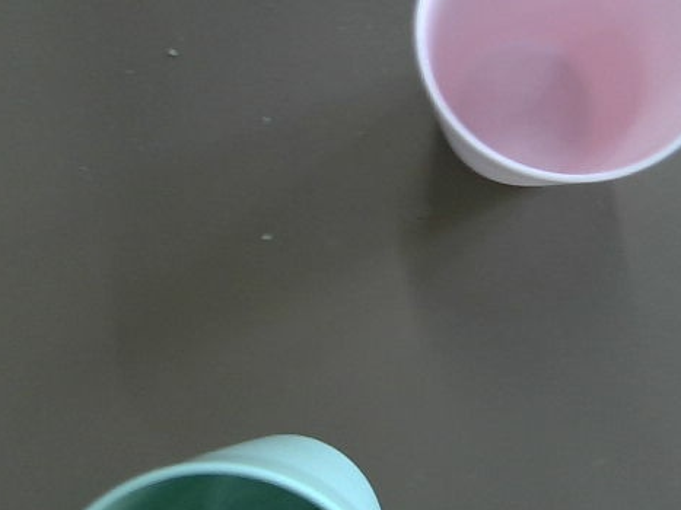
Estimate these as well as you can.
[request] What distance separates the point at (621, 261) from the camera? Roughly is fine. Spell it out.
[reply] twenty-four centimetres
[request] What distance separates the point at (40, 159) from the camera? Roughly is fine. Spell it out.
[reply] twenty-seven centimetres
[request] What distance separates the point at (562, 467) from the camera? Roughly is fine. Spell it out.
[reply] twenty-four centimetres
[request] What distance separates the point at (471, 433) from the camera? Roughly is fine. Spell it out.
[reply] twenty-four centimetres
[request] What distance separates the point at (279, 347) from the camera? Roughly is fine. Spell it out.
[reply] twenty-five centimetres
